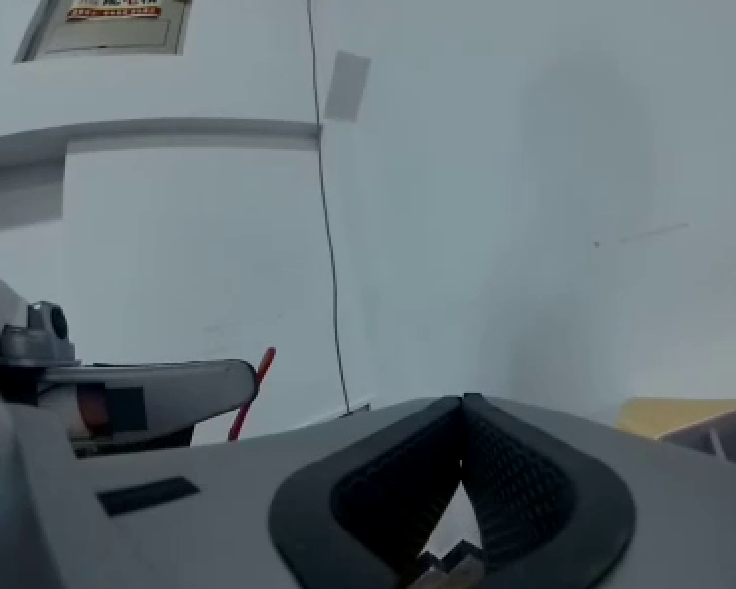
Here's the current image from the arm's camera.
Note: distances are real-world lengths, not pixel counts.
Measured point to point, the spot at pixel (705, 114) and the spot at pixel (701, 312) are 250 millimetres apart.
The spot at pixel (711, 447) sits 131 millimetres from the camera.
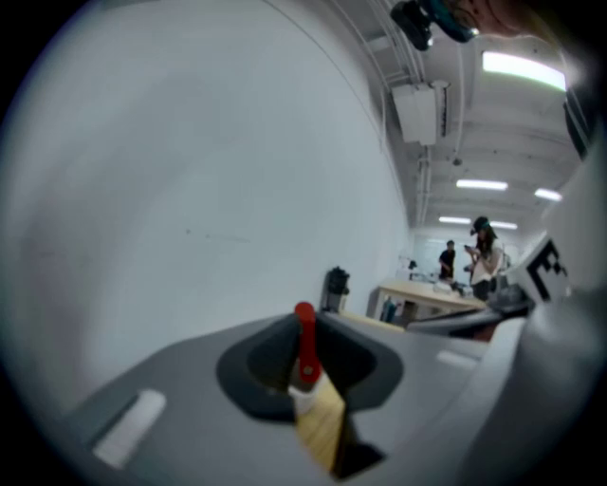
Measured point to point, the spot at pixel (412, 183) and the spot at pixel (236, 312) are 3801 millimetres apart.
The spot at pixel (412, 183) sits 2648 millimetres from the camera.
